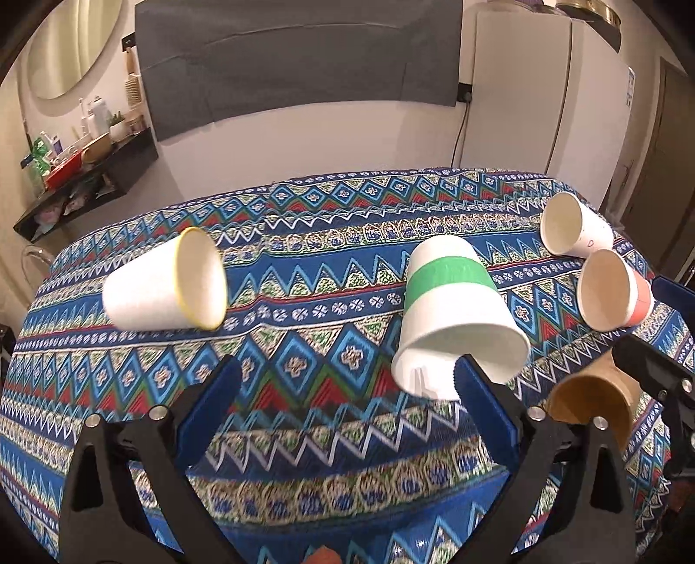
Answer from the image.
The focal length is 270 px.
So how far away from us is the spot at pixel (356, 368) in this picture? About 16.5 centimeters.
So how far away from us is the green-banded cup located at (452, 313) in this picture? About 11.0 centimeters.
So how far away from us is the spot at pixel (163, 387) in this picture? About 14.8 centimeters.
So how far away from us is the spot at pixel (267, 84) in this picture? About 66.8 centimeters.
